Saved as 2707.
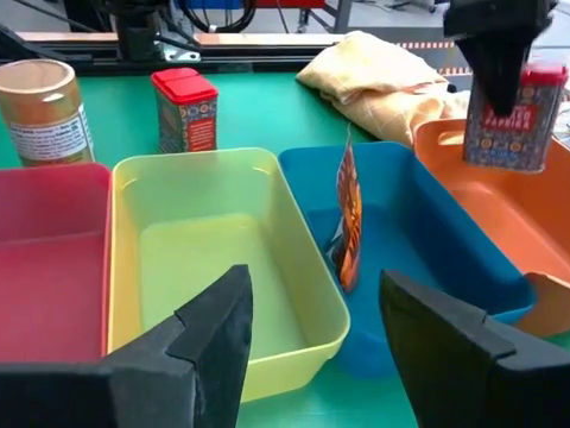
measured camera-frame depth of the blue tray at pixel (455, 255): 31 centimetres
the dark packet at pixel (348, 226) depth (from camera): 22 centimetres
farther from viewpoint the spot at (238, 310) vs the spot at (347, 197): the spot at (347, 197)
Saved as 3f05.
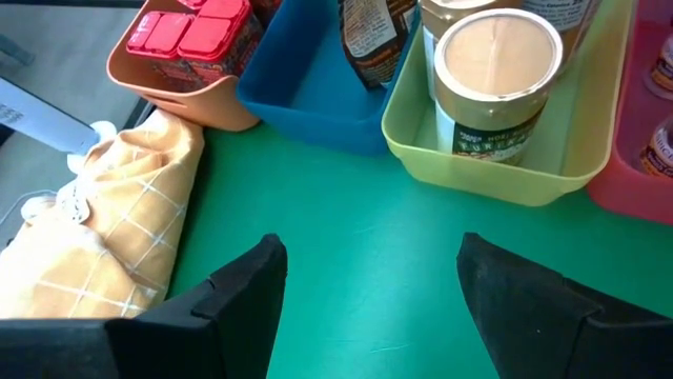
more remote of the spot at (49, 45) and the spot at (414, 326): the spot at (49, 45)
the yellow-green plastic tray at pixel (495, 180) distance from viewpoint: 21 centimetres
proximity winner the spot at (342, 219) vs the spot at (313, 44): the spot at (342, 219)
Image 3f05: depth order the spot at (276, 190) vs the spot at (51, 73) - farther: the spot at (51, 73)
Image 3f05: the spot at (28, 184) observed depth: 172 centimetres
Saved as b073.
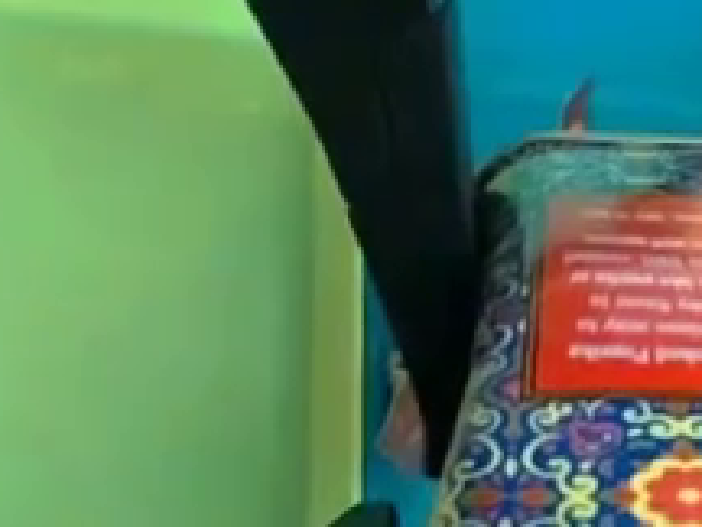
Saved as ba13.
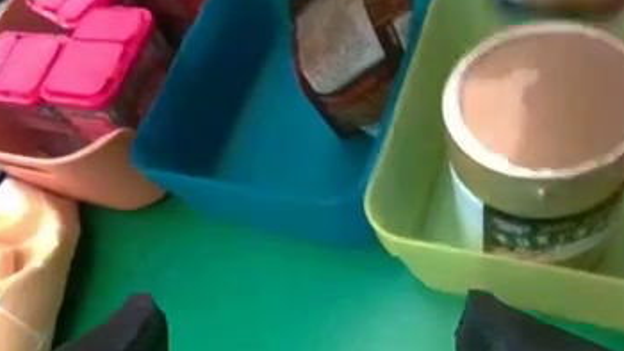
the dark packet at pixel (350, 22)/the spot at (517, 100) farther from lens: the dark packet at pixel (350, 22)
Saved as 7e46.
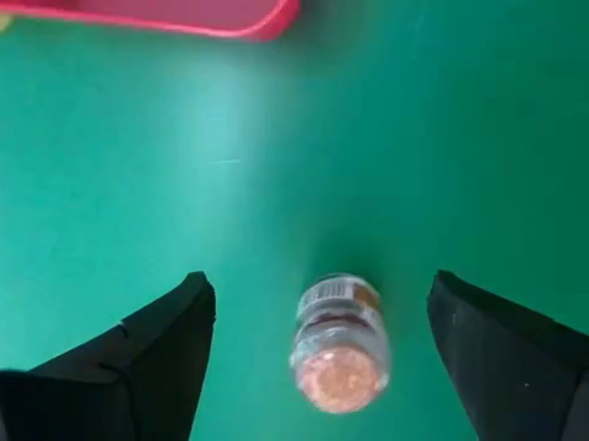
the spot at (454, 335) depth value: 9 centimetres
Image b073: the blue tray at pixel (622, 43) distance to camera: 29 centimetres
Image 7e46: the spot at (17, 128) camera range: 19 centimetres
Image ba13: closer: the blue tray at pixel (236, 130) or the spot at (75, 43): the spot at (75, 43)
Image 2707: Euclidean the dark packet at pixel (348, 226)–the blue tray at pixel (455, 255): 13 centimetres
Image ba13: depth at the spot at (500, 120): 18 centimetres
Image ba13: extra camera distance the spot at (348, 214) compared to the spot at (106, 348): 17 centimetres
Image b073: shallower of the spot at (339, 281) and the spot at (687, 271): the spot at (687, 271)
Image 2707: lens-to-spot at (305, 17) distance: 283 centimetres
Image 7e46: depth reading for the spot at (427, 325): 21 centimetres
